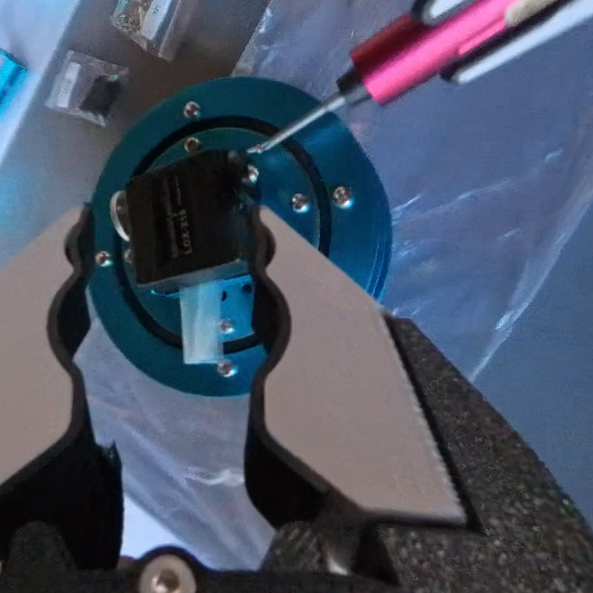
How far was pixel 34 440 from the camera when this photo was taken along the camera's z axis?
0.07 meters

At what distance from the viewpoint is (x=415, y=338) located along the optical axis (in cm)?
9.7

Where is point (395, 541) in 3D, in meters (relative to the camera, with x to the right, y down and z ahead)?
(0.010, 0.028, 0.067)

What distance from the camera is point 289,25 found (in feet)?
0.85

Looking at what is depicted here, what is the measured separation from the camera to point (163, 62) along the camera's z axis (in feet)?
0.93

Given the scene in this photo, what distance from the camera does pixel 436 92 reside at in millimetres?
240

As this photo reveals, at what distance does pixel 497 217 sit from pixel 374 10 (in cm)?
11.4

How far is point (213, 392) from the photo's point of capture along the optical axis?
184mm

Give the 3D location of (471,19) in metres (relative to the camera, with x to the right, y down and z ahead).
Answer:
(0.044, -0.075, 0.145)

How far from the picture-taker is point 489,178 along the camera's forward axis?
234mm

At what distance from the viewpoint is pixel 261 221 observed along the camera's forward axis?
0.405 feet

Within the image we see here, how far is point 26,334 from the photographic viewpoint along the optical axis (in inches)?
3.15

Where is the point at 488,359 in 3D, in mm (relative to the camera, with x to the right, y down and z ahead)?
(72, 23, 232)
